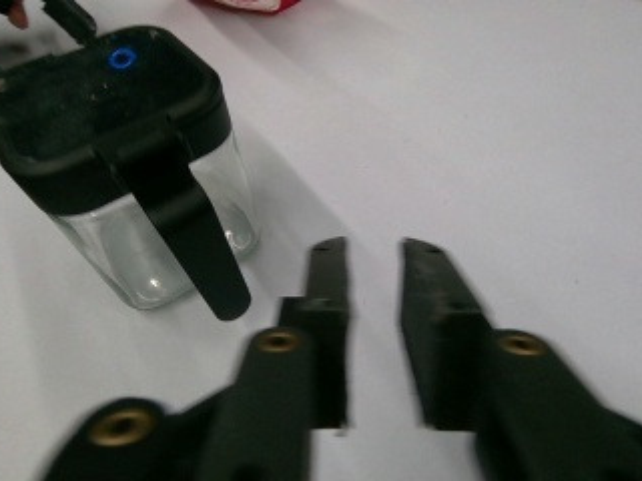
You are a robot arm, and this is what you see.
1. To grasp the small container near [107, 119], what opening width is needed? (in centimetres)
Approximately 6.8 centimeters.
2. Longest side of the small container near [107, 119] — how long? (in centimetres)
Approximately 10.6 centimeters.
